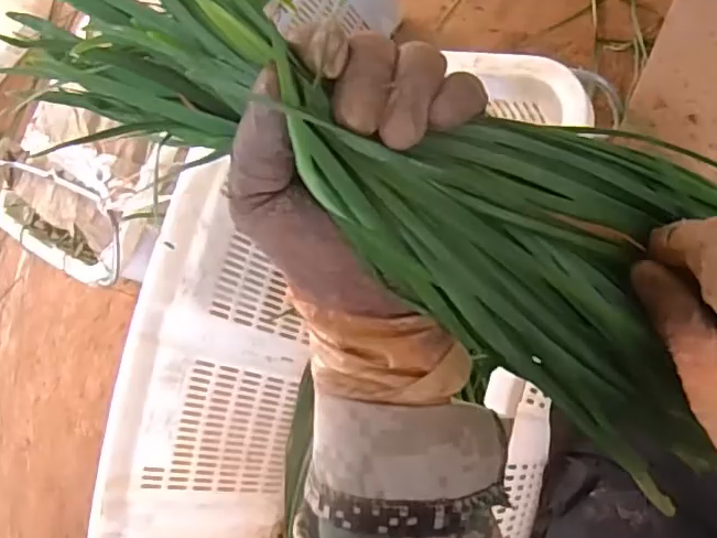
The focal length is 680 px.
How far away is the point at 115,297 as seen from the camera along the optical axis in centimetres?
139.0

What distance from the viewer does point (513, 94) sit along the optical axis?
2.085 ft

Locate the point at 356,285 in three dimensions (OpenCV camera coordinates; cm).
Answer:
(-0.1, 0.7, 26.6)

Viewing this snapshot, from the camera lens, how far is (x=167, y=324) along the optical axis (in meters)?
0.800

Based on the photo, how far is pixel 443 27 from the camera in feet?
3.652

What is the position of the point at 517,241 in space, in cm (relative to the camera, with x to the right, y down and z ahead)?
(6.0, -1.1, 25.4)

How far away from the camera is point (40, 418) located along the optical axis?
1476 millimetres

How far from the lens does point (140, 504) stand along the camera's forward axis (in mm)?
784

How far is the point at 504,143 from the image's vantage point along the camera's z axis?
0.804 ft

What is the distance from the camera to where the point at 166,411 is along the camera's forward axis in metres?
0.807

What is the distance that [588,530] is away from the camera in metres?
0.451
